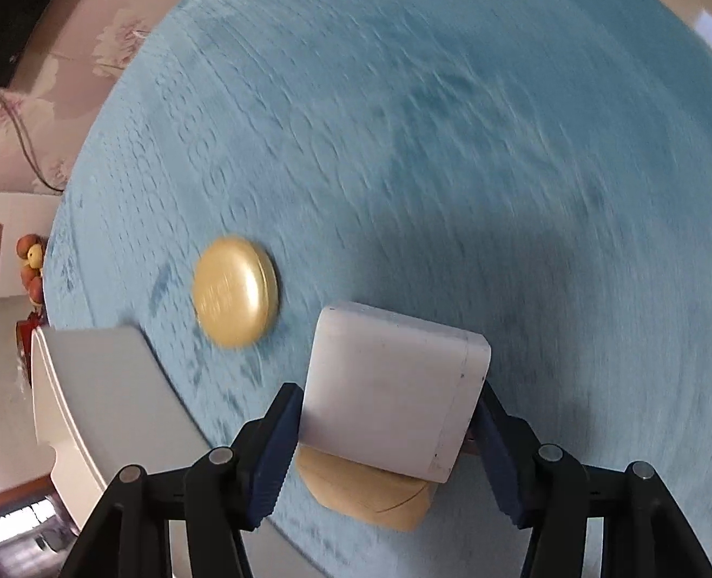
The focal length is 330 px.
### Identify whichever of pixel x=506, y=366 and pixel x=178, y=201 lies farther from the camera.
pixel x=178, y=201

### What's the camera's distance to pixel x=120, y=259? Measure in centimetres. Round it.
22

### What depth would a depth sensor at the camera report for the tan block at x=371, y=493? Measure in centimetres. Round it.
10

